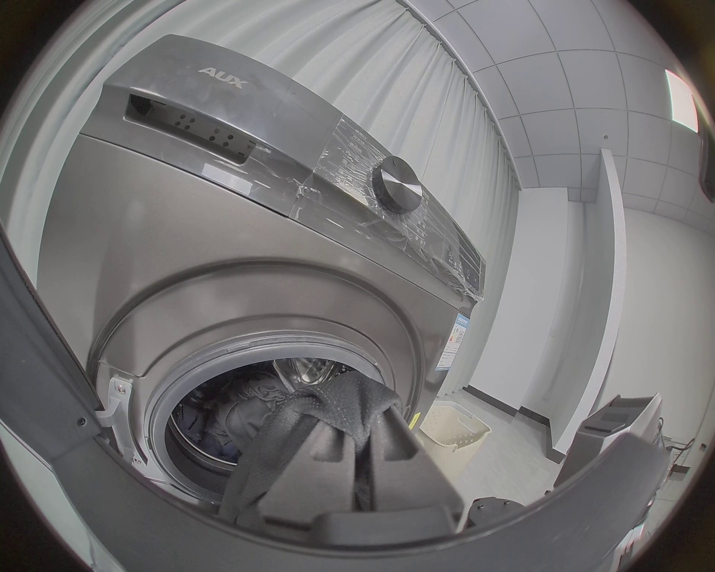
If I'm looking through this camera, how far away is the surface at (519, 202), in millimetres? 2116 mm
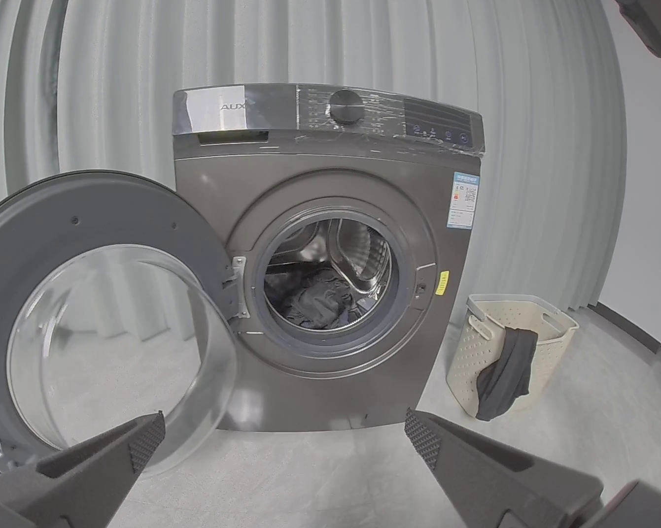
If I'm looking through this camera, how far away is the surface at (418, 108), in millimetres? 433 mm
